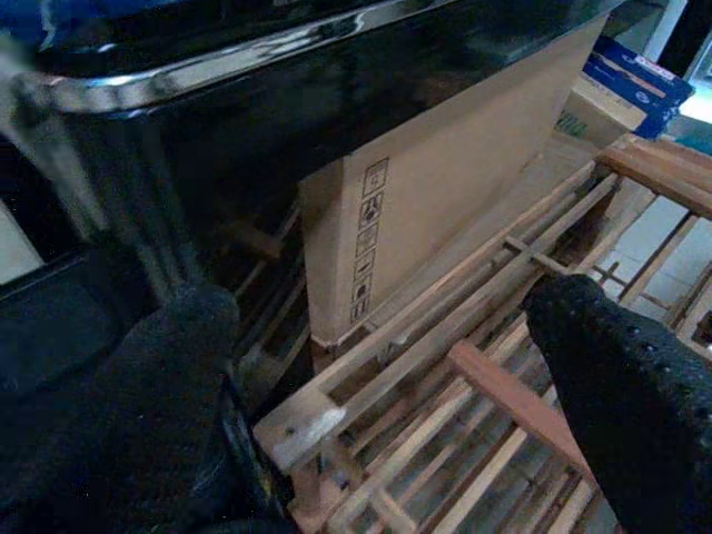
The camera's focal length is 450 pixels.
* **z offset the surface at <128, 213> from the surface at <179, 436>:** 10 cm.
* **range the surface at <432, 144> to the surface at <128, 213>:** 23 cm.
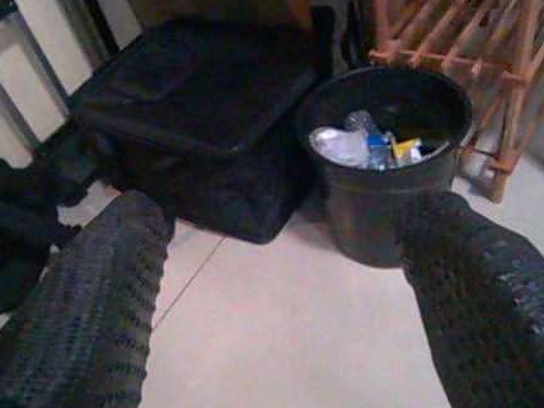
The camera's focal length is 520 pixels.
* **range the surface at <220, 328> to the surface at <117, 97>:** 48 cm.
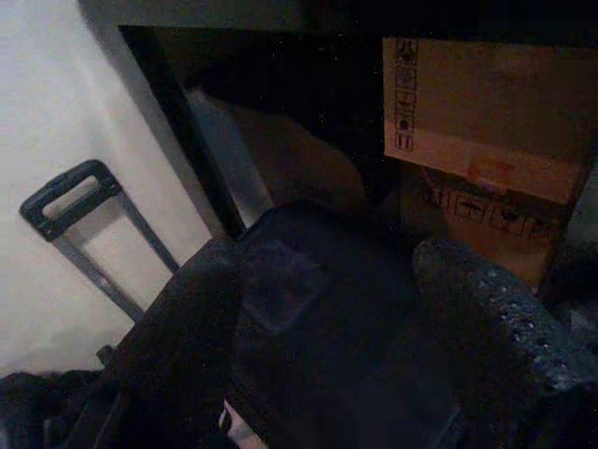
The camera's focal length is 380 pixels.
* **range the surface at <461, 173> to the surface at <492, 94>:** 11 cm.
